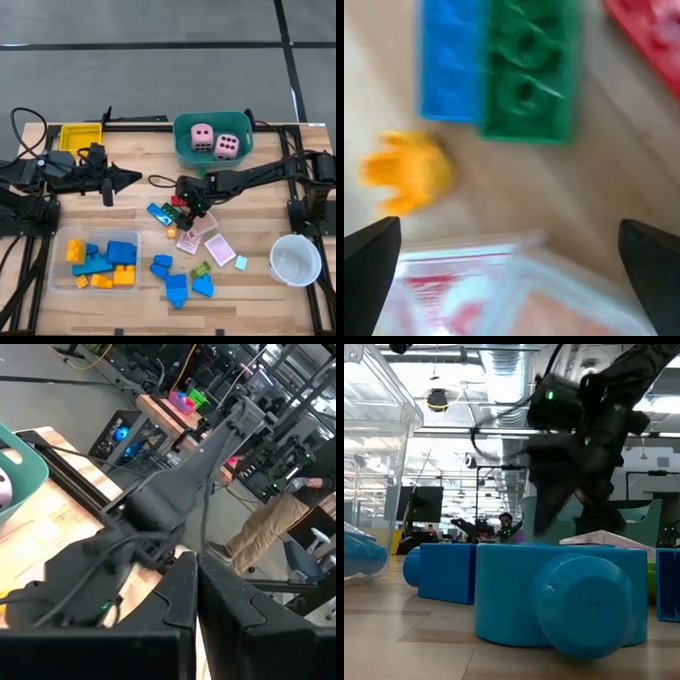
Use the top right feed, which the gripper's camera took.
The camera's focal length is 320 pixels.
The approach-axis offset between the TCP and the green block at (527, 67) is 1.3 centimeters.
